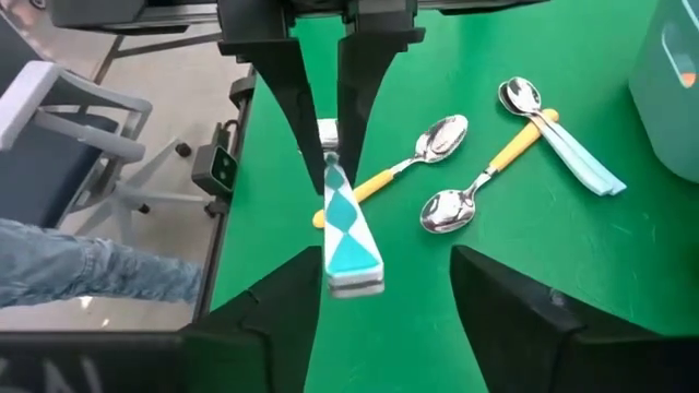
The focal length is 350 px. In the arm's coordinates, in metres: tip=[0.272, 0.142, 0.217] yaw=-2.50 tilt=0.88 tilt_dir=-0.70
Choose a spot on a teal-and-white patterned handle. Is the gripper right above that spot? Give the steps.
Teal-and-white patterned handle: at (350, 234)
Going straight down, the gripper lands at: (386, 260)
Gap right in the picture ≈ -0.009 m
Gap up in the picture ≈ 0.005 m
Picture right, in the arm's axes = (cos(yaw), sin(yaw)) = (cos(-2.50), sin(-2.50)) = (-0.801, -0.598)
Picture up, in the arm's axes = (-sin(yaw), cos(yaw)) = (0.598, -0.801)
Move = gap right × picture right + gap up × picture up = -0.009 × (-0.801, -0.598) + 0.005 × (0.598, -0.801) = (0.010, 0.001) m
New position = tip + move = (0.272, 0.142) + (0.010, 0.001) = (0.282, 0.143) m
Distance to move = √(0.010² + 0.001²) = 0.010 m
Lined up (within 0.02 m)? 0.010 < 0.02, so yes
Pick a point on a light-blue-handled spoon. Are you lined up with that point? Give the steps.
Light-blue-handled spoon: at (568, 135)
Going straight down, the gripper lands at: (386, 260)
Gap right in the picture ≈ 0.146 m
Gap up in the picture ≈ 0.180 m
Picture right, in the arm's axes = (cos(yaw), sin(yaw)) = (cos(-2.50), sin(-2.50)) = (-0.801, -0.598)
Picture up, in the arm's axes = (-sin(yaw), cos(yaw)) = (0.598, -0.801)
Move = gap right × picture right + gap up × picture up = 0.146 × (-0.801, -0.598) + 0.180 × (0.598, -0.801) = (-0.009, -0.231) m
New position = tip + move = (0.272, 0.142) + (-0.009, -0.231) = (0.263, -0.089) m
Distance to move = √((-0.009)² + (-0.231)²) = 0.231 m
Lined up (within 0.02 m)? 0.231 ≥ 0.02, so no
